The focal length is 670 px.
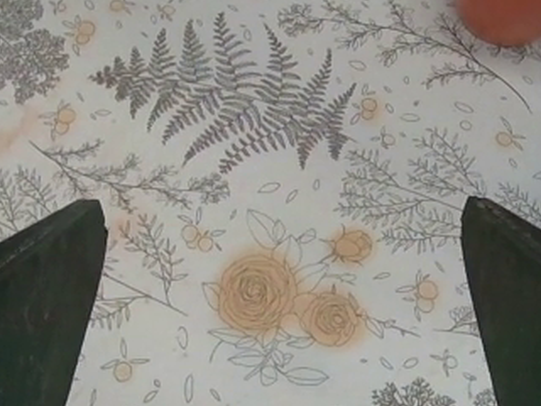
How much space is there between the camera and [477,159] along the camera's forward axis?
0.37m

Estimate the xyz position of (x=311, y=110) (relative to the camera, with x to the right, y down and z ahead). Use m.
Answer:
(0.024, -0.054, 0.381)

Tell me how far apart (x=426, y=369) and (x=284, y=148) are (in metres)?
0.14

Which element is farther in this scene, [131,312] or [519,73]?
[519,73]

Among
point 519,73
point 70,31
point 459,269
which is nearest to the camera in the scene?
point 459,269

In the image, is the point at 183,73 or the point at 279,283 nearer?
the point at 279,283

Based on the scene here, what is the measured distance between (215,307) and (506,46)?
22.5 cm

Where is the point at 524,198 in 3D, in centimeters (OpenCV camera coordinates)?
(13.8, -0.3, 35.8)

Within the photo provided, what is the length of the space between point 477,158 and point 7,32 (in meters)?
0.29

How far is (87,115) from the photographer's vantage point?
0.39 metres

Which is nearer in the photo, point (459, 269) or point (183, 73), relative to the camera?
point (459, 269)

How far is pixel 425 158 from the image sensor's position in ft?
1.21

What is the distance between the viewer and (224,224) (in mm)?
365

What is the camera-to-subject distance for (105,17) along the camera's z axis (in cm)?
40.9

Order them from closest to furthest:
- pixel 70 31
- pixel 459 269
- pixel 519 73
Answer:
pixel 459 269 < pixel 519 73 < pixel 70 31

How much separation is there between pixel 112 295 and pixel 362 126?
165mm

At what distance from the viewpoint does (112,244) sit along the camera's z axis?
0.37 meters

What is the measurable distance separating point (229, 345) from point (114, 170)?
117mm

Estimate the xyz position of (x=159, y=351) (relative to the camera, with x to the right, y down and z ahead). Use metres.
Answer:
(-0.056, 0.074, 0.348)

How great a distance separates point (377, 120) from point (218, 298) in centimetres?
13.2

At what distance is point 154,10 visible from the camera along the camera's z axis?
1.339ft

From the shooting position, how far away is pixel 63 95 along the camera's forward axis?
39.4 centimetres

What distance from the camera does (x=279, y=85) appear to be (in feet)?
1.27
